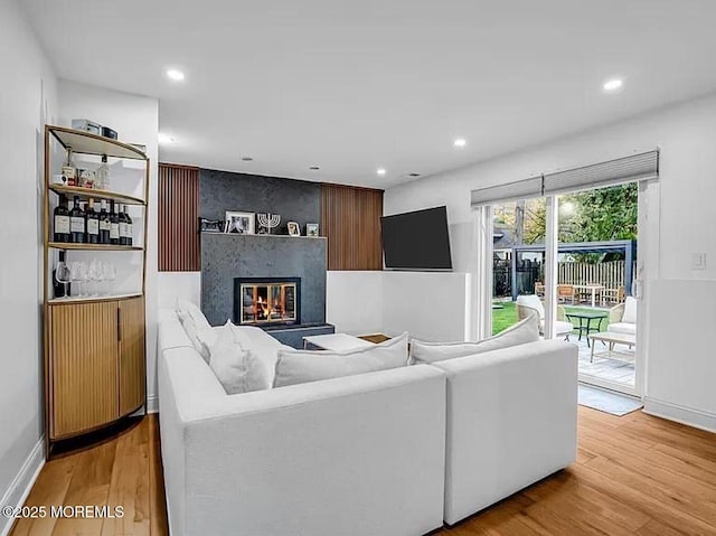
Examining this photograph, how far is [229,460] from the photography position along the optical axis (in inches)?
47.8

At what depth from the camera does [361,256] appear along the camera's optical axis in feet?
21.7

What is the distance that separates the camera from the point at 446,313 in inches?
215

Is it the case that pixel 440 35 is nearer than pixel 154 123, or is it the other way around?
pixel 440 35

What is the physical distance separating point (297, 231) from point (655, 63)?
446cm

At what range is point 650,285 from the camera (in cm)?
330

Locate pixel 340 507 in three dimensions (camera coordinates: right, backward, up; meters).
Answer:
(-0.06, -1.45, -0.87)

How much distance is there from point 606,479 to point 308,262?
4.45 m

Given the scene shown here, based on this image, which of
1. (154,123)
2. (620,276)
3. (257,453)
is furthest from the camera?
(620,276)

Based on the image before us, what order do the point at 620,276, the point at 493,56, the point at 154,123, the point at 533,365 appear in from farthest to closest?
1. the point at 620,276
2. the point at 154,123
3. the point at 493,56
4. the point at 533,365

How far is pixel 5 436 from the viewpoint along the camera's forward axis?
5.94ft

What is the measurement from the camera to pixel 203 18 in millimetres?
2078

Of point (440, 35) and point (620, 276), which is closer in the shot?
point (440, 35)

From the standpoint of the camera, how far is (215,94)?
9.91ft

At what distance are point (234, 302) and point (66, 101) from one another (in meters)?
3.06

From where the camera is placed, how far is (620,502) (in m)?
2.00

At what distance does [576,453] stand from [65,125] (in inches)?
158

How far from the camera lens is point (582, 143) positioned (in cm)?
379

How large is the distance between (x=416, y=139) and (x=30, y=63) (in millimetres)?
3066

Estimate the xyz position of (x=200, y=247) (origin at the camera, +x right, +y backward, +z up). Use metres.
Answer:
(-2.05, -5.21, 0.26)

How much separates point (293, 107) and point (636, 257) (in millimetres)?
3225

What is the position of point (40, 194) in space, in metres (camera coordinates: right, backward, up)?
(-1.86, -2.35, 0.43)

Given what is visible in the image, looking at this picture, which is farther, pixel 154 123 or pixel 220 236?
pixel 220 236
